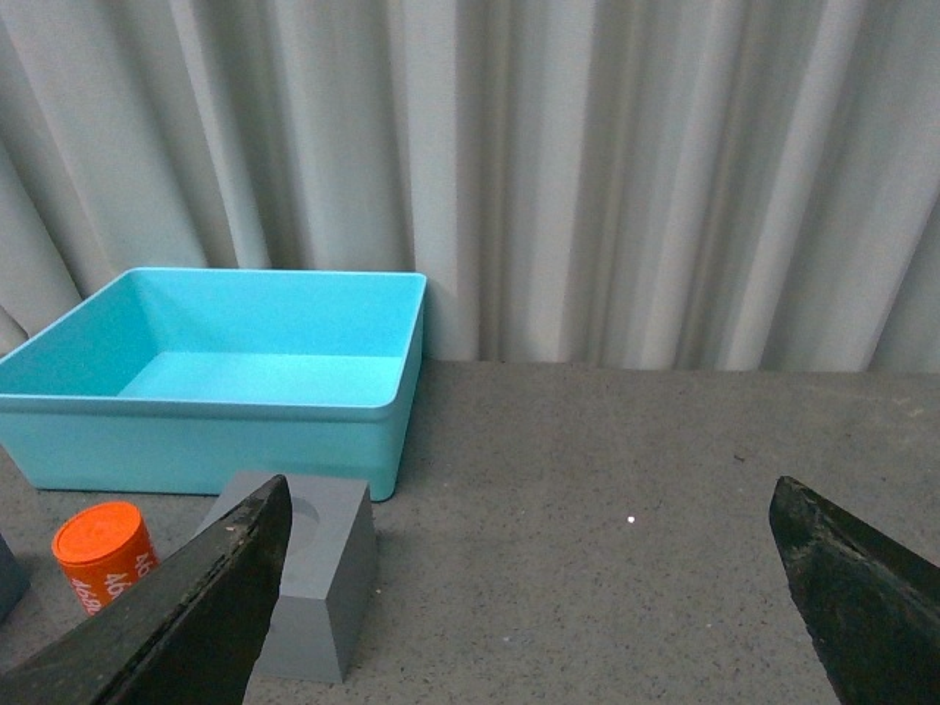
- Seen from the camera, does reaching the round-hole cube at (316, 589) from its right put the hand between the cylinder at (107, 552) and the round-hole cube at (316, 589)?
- No
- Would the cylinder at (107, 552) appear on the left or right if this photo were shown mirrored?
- Right
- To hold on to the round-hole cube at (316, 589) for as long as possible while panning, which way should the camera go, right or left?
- Left
